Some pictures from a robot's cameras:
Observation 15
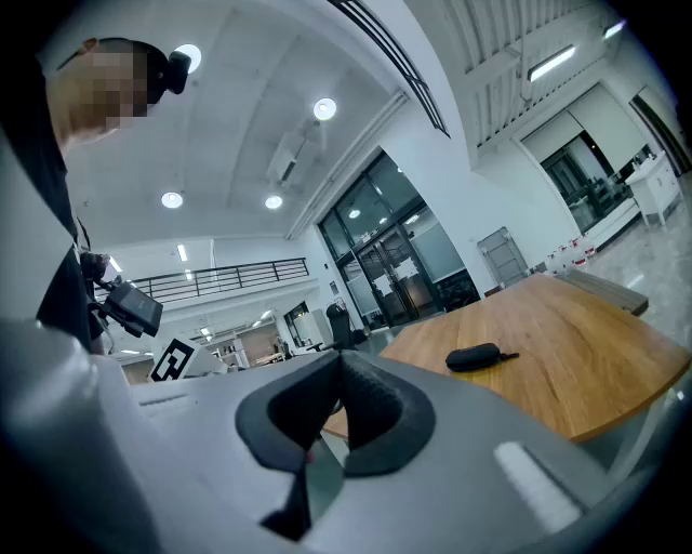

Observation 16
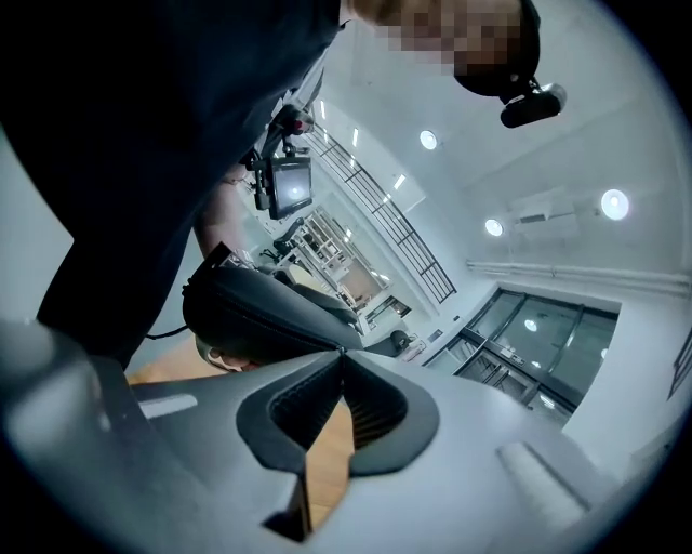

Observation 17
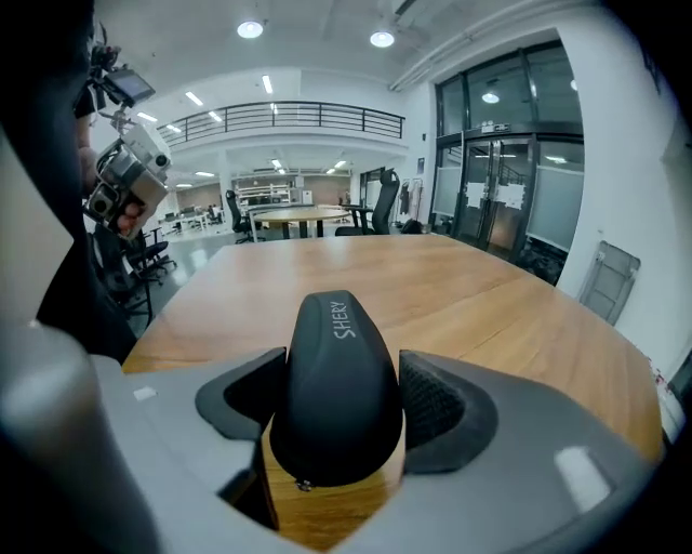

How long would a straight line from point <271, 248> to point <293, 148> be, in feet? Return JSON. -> {"result_ft": 15.6}
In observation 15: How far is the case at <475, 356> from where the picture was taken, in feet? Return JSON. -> {"result_ft": 1.1}
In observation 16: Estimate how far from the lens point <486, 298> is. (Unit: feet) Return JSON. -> {"result_ft": 12.0}
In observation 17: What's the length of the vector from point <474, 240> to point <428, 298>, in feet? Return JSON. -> {"result_ft": 12.5}
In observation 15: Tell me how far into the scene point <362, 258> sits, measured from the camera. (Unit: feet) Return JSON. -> {"result_ft": 15.6}
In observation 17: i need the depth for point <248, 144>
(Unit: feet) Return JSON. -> {"result_ft": 10.4}
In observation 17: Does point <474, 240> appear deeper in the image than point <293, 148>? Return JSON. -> {"result": false}
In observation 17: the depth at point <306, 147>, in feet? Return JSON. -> {"result_ft": 12.3}
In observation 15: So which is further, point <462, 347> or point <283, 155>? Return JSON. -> {"result": "point <283, 155>"}
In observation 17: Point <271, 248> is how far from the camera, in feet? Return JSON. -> {"result_ft": 1.6}
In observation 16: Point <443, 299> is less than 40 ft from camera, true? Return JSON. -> {"result": true}
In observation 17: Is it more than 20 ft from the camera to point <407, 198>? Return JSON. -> {"result": false}
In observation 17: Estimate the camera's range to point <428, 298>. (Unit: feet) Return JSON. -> {"result_ft": 0.8}
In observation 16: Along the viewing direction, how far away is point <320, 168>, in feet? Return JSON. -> {"result_ft": 15.0}
